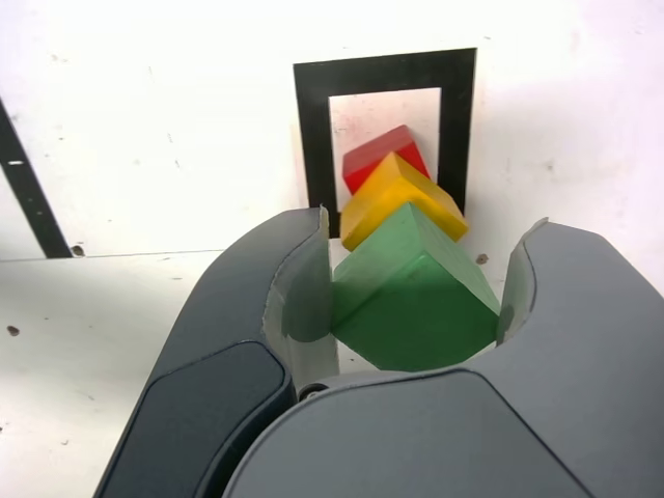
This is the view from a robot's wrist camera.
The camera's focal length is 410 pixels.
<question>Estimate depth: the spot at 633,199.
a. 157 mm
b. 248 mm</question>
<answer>b.</answer>
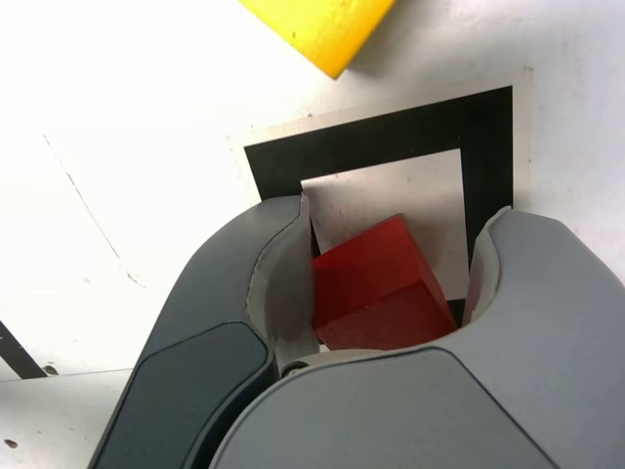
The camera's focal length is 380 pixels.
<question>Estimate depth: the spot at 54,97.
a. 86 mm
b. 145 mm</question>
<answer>b.</answer>
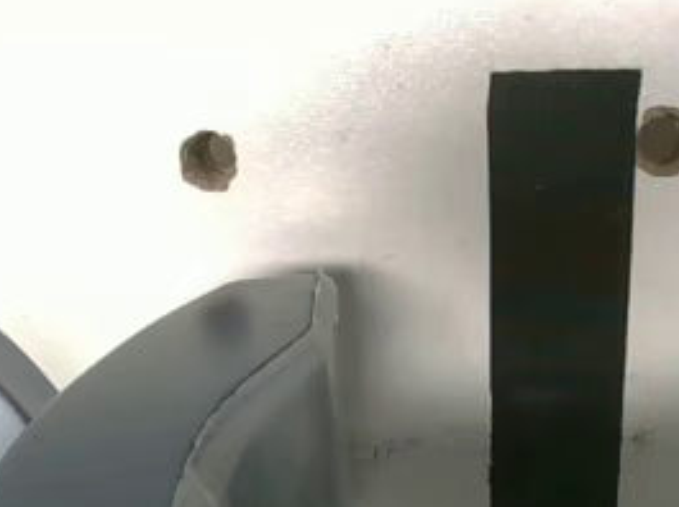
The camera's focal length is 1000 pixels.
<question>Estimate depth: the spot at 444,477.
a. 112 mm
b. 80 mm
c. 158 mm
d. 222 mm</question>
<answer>c.</answer>
